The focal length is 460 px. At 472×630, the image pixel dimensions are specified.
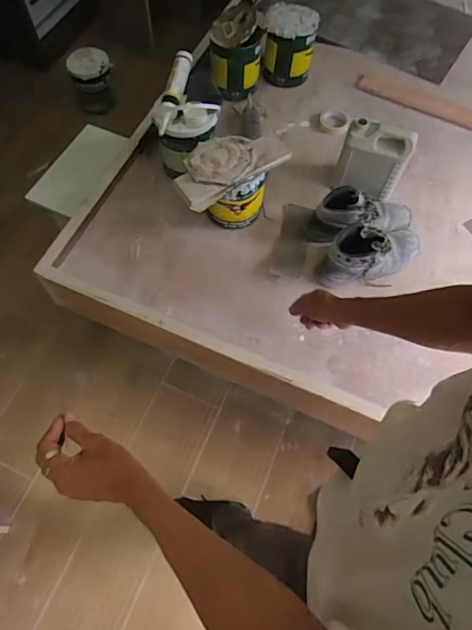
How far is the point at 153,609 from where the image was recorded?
1.249m

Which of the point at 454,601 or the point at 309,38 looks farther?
the point at 309,38

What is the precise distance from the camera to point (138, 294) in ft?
3.894

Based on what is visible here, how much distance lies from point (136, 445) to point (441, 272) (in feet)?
3.314

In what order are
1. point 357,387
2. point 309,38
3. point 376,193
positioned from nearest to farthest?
1. point 357,387
2. point 376,193
3. point 309,38

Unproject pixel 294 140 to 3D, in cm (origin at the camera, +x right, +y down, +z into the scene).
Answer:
(19.6, -59.0, 150.5)

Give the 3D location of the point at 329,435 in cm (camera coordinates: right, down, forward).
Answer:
(28.4, 36.3, 148.3)

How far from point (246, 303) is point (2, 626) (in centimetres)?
102.7

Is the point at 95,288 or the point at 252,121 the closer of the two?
the point at 95,288

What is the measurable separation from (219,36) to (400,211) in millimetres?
804

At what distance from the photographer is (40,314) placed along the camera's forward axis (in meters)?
1.520

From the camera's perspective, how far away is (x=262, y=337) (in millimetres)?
1193

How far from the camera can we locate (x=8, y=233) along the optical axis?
5.138ft

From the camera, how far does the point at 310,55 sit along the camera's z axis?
1.574 meters

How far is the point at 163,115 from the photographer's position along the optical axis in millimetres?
1176

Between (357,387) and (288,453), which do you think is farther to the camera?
(288,453)

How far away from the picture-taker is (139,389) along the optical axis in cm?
147.7

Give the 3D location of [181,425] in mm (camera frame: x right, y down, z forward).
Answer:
(-171, 333, 1458)

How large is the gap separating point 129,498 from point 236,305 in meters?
0.748

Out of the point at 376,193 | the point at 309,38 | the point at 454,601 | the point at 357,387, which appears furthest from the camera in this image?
the point at 309,38

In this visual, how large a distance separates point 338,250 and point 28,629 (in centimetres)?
122.5

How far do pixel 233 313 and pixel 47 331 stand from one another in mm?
688

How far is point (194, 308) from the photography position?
3.927 ft
